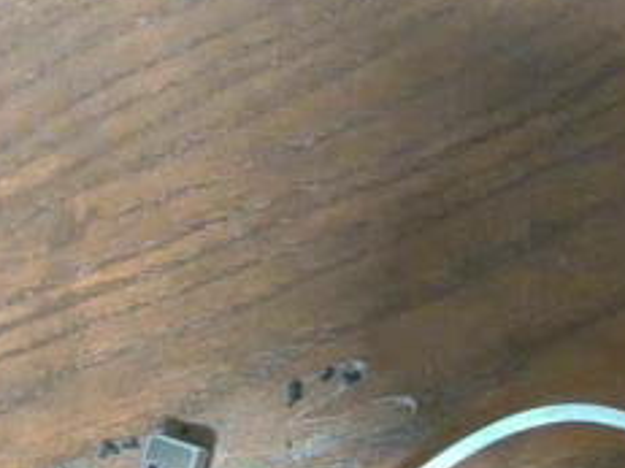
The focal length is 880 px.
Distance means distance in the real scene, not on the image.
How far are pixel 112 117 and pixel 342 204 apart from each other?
60 millimetres

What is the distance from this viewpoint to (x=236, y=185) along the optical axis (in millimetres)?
190

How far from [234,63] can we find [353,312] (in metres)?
0.062

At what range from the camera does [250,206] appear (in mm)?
188

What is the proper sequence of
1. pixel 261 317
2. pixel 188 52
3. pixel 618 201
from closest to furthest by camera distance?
pixel 618 201
pixel 261 317
pixel 188 52

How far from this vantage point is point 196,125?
19.7cm

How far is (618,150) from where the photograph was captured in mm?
162

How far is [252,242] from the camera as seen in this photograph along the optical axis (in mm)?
186

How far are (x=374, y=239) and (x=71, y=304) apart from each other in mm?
69

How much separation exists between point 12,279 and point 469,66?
11.1cm

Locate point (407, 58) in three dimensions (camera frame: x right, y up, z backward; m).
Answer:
(0.020, 0.036, -0.183)

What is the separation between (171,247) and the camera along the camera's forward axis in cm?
19.2

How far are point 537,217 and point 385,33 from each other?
5.2cm

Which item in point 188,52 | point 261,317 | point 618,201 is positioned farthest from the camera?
point 188,52

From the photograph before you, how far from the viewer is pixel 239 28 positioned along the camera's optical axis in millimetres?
199

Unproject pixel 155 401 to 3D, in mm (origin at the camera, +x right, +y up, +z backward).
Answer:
(-32, -35, -185)

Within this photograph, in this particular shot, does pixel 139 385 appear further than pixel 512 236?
Yes

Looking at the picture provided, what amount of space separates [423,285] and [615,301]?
3.7 centimetres

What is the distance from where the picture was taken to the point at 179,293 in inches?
7.44

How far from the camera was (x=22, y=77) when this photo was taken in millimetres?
218

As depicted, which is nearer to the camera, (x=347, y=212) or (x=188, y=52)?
(x=347, y=212)

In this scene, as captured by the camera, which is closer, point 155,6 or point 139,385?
point 139,385

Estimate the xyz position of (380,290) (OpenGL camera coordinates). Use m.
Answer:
(0.014, -0.011, -0.173)
